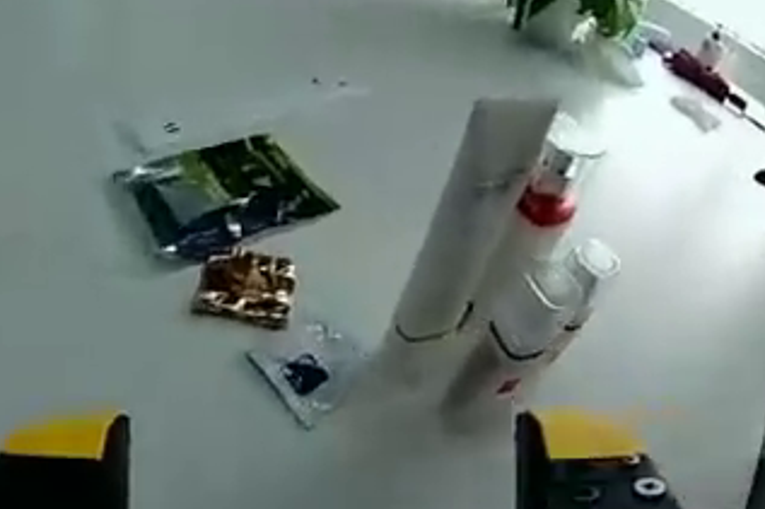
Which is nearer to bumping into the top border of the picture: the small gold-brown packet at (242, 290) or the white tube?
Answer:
the white tube
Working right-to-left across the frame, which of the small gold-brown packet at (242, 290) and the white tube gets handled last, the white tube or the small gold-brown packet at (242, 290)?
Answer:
the small gold-brown packet
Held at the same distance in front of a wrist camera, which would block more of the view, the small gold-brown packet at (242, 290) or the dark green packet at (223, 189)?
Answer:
the dark green packet
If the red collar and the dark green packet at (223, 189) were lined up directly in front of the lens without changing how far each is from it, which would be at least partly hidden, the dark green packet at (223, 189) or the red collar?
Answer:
the dark green packet
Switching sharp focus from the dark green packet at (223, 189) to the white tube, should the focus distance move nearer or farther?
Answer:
nearer
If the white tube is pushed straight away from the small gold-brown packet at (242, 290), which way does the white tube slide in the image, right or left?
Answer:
right
